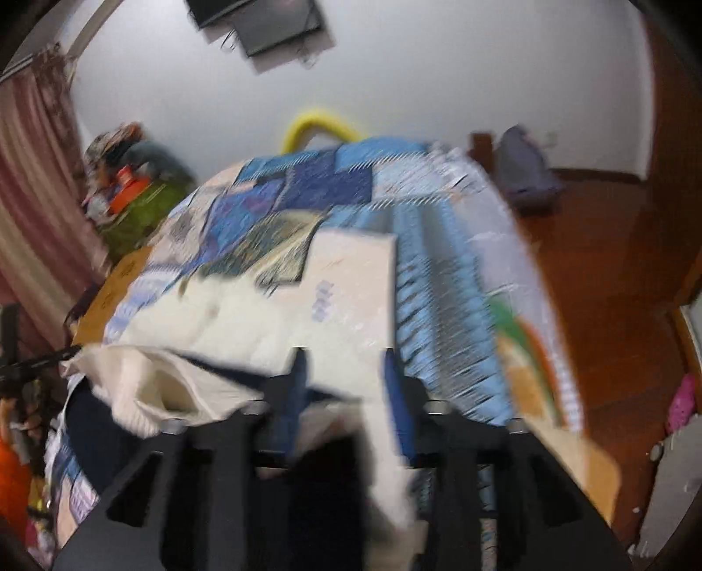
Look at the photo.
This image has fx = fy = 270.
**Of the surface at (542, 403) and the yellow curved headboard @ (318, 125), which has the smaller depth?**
The surface at (542, 403)

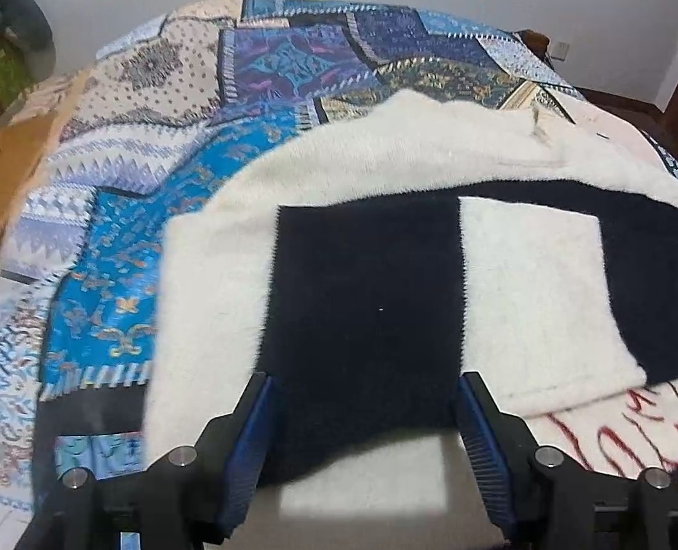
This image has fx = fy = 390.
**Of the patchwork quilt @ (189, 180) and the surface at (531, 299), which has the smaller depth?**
The surface at (531, 299)

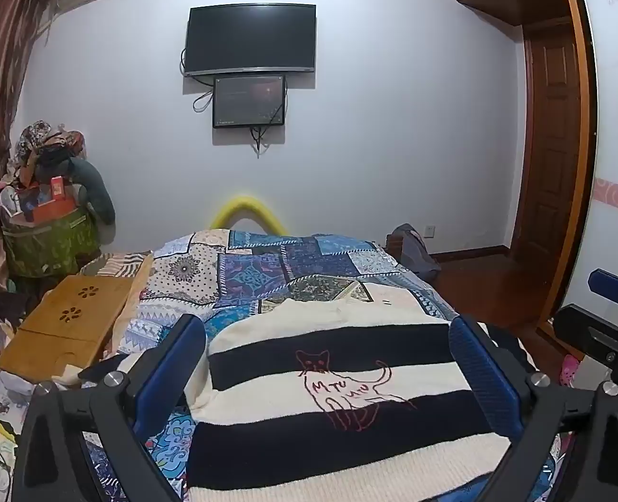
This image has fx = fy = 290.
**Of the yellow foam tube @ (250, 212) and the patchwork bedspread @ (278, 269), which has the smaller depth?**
The patchwork bedspread

